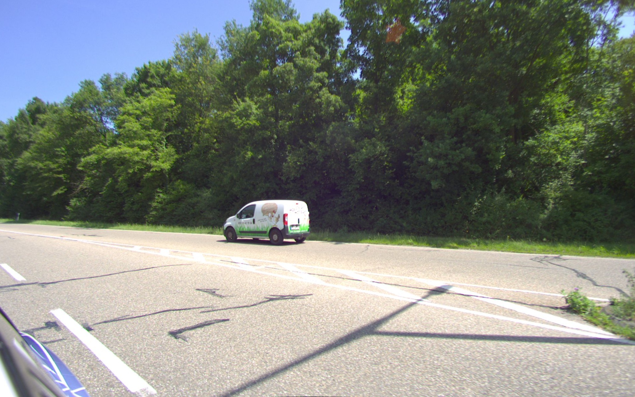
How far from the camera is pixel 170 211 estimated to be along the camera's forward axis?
89.5 feet

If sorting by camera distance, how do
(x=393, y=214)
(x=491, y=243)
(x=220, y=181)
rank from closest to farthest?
(x=491, y=243), (x=393, y=214), (x=220, y=181)

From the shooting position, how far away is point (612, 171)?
42.7 feet

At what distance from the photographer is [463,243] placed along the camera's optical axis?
38.7 feet

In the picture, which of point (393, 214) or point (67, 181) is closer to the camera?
point (393, 214)

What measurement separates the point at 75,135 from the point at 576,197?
46.0 m

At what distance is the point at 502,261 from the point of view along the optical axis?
8378mm

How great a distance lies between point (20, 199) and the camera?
50.0 m

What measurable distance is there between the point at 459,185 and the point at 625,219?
621cm

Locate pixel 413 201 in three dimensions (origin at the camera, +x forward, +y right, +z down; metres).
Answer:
(17.12, 5.24, 0.22)

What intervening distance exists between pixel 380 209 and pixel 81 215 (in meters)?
32.7

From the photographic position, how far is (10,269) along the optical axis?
314 inches

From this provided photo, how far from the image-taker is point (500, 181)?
1642cm

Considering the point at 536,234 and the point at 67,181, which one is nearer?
the point at 536,234

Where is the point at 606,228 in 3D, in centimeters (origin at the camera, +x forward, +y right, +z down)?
(1266, 1129, 114)

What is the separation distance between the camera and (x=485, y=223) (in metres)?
14.3

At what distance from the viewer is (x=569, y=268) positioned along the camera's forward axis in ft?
23.8

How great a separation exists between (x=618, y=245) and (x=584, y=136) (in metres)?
5.80

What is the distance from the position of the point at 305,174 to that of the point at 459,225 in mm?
8962

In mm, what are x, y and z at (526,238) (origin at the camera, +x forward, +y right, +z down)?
(13427, 8718, 1639)

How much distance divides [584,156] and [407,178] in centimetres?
815

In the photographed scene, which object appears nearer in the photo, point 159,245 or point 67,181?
point 159,245

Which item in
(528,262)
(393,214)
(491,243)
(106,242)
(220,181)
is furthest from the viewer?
(220,181)
